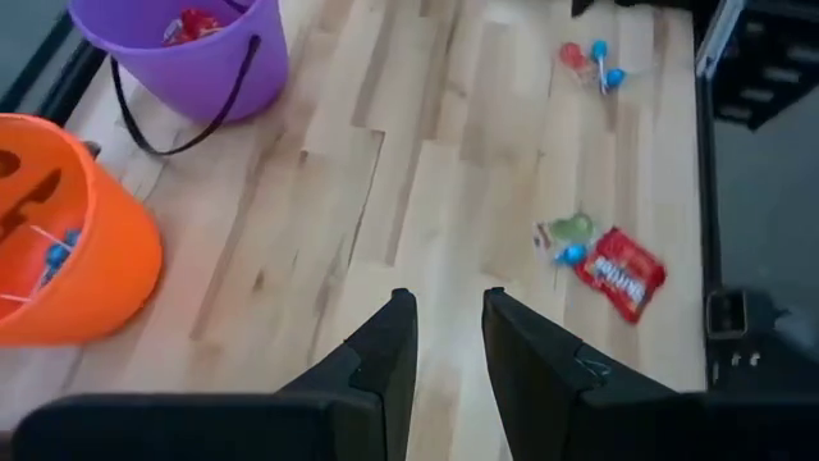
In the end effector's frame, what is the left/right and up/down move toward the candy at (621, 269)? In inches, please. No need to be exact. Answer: To center the candy at (621, 269) on the tool axis, the gripper moves 8in right and 5in down.
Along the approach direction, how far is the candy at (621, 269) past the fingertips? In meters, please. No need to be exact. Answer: The gripper's remaining advance to be level with the candy at (621, 269) is 0.28m.
